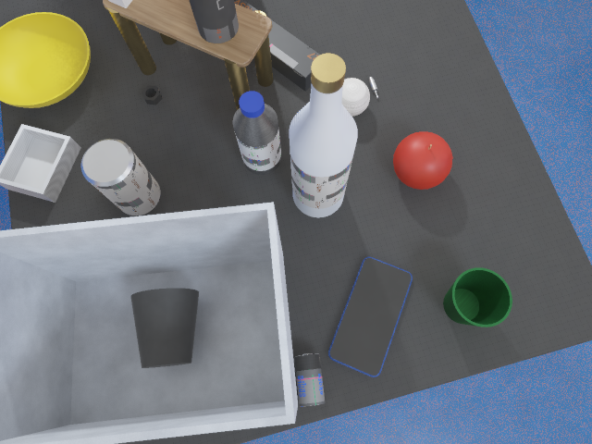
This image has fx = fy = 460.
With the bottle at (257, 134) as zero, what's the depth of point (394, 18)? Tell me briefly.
192 millimeters behind.
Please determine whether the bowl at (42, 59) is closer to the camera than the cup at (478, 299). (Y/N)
N
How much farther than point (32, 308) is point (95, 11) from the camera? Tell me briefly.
Looks like 260 millimeters.
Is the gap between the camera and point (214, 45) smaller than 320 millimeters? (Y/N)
N
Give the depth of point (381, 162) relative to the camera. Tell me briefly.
703 millimeters.
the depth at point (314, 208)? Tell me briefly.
Estimated at 642 millimeters.
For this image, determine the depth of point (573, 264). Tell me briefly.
It's 651 millimeters away.
